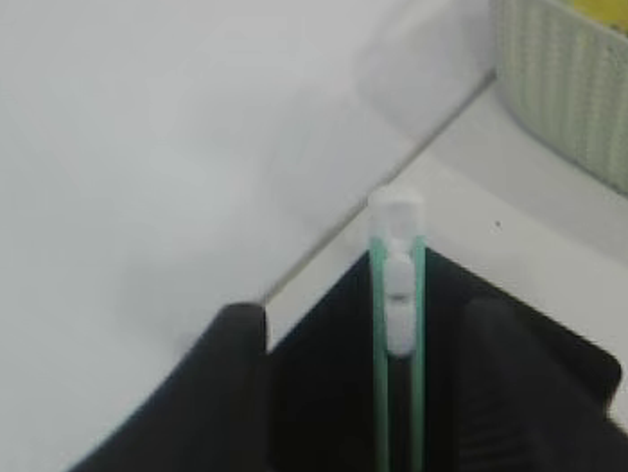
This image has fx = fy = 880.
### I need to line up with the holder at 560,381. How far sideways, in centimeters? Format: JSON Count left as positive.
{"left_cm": -2.1}

